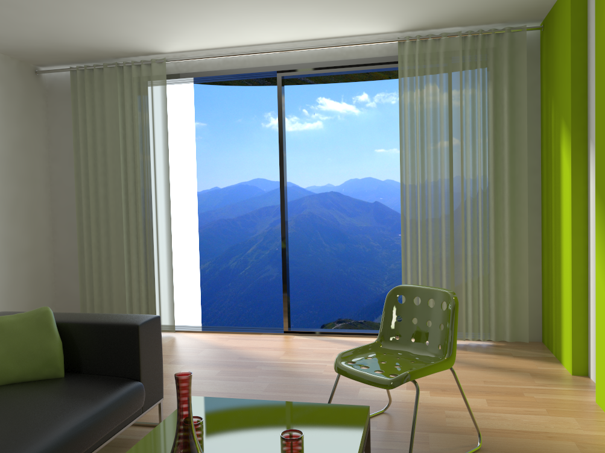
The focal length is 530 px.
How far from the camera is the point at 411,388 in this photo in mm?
3449

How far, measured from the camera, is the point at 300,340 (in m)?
4.74

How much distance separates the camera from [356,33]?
4503mm

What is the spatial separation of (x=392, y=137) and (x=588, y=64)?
729 centimetres

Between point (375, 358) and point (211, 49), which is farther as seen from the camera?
point (211, 49)

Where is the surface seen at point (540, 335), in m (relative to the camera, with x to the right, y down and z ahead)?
(2.00, 0.92, 4.51)

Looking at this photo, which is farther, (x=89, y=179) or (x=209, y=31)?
(x=89, y=179)

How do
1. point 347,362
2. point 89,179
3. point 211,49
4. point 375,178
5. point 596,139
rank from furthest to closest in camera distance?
point 375,178, point 89,179, point 211,49, point 596,139, point 347,362

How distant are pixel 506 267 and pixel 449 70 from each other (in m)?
1.70

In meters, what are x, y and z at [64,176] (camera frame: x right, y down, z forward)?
(-2.40, -0.50, 5.39)

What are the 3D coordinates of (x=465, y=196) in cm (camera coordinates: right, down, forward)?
(137, -26, 450)

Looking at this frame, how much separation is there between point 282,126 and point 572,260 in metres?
2.66

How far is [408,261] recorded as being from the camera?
4597mm

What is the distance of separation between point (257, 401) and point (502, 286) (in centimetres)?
282

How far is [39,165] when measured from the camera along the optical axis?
5283 millimetres

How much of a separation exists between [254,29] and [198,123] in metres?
6.63

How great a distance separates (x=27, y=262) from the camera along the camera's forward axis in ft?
16.7

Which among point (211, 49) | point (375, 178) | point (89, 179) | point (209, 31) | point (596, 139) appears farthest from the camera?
point (375, 178)

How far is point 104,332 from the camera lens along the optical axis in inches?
108

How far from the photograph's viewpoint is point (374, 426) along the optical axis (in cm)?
288

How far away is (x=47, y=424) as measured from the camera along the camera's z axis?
2.11m

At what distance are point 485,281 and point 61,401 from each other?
336cm

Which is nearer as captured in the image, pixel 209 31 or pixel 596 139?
pixel 596 139
